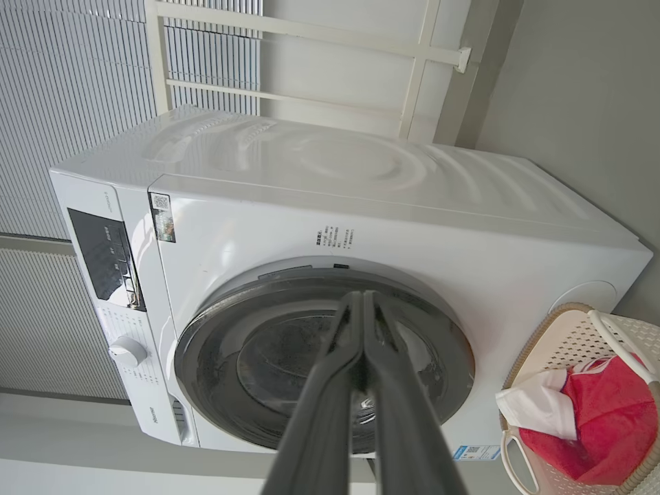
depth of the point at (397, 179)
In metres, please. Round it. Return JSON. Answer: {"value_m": 0.54}
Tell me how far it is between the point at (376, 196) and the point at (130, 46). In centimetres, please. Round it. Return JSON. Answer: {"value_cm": 116}
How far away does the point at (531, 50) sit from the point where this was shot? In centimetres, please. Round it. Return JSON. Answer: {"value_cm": 84}
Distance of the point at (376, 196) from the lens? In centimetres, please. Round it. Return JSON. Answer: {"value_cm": 47}
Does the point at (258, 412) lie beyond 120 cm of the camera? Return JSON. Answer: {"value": false}
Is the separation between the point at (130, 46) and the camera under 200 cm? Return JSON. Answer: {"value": true}
